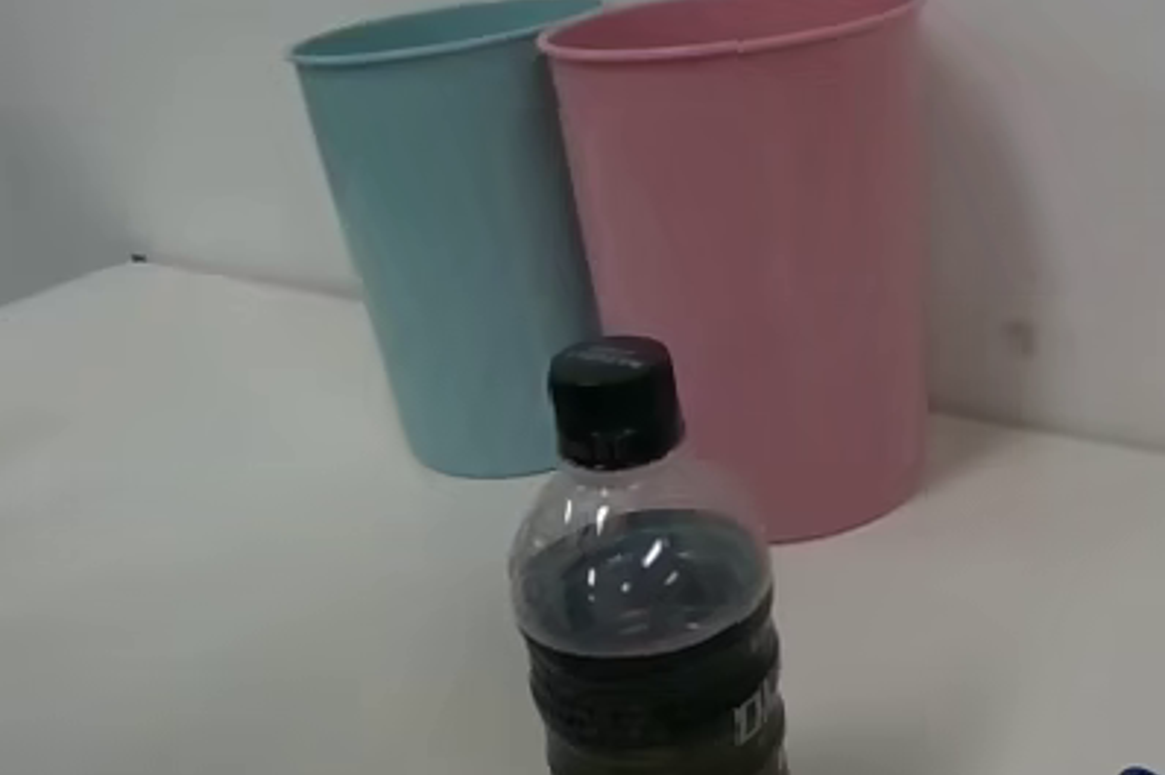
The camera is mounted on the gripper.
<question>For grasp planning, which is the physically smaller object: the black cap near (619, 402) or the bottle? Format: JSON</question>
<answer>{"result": "black cap"}</answer>
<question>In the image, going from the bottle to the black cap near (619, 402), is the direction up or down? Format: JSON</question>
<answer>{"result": "up"}</answer>
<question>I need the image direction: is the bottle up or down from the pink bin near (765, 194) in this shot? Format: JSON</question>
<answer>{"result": "down"}</answer>
